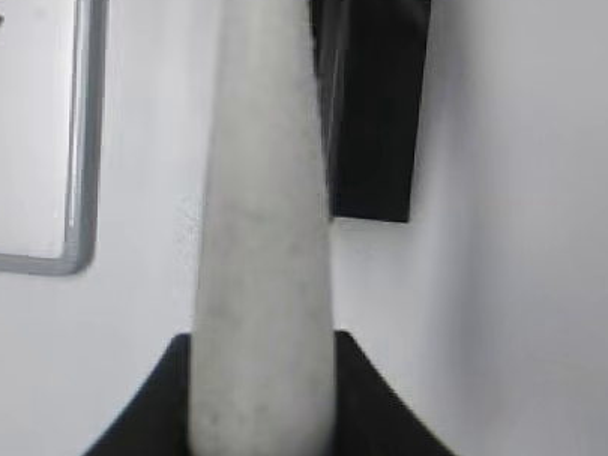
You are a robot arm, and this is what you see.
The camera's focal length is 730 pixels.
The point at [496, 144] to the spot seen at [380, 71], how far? 5.6 centimeters
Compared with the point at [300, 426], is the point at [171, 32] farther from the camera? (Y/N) Y
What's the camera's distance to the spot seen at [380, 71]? 30.2 centimeters
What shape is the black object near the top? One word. Rectangular
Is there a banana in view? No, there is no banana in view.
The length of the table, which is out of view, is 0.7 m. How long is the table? The table is 0.7 m long.
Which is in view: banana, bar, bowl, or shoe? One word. Bar
